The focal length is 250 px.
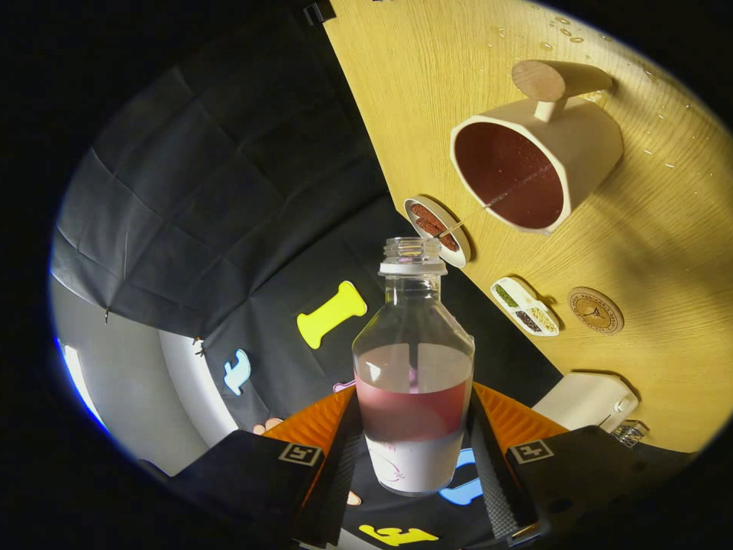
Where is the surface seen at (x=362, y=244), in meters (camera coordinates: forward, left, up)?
(1.010, 0.020, 0.143)

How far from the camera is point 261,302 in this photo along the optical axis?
1.153 metres

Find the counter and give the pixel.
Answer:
(686, 229)

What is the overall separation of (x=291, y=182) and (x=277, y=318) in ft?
2.139

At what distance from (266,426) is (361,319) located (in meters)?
0.782

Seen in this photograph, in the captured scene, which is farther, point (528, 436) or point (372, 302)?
point (372, 302)

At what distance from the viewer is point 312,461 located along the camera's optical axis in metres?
0.062

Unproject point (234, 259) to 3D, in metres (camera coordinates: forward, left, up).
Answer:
(1.042, 0.619, 0.086)

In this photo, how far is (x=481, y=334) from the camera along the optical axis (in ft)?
2.173

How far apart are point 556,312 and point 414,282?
1.175 feet

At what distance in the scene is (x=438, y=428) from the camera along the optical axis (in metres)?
0.093

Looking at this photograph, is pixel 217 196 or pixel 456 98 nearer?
pixel 456 98

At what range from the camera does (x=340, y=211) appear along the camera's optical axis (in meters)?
1.086

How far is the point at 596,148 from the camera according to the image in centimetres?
4.9

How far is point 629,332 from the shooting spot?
171 millimetres

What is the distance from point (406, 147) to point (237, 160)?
27.15 inches

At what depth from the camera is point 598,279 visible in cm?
18.2

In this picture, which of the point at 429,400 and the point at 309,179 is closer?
the point at 429,400
